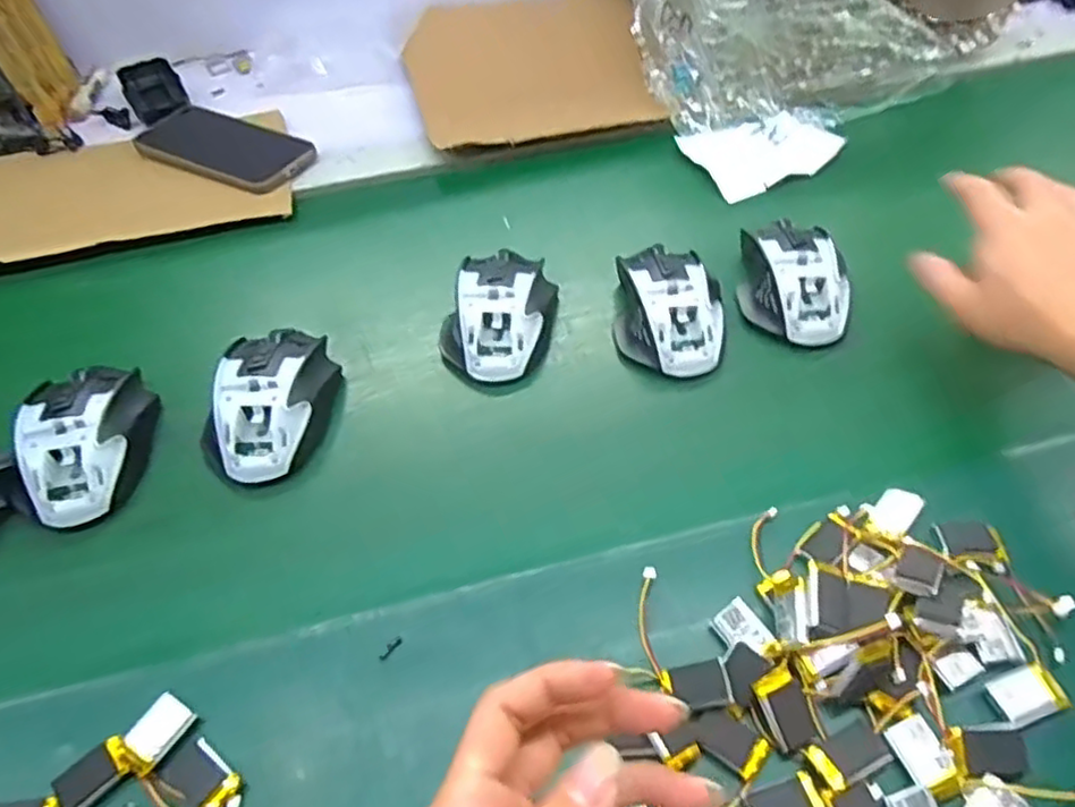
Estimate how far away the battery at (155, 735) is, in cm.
34.4
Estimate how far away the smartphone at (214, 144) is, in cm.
65.9
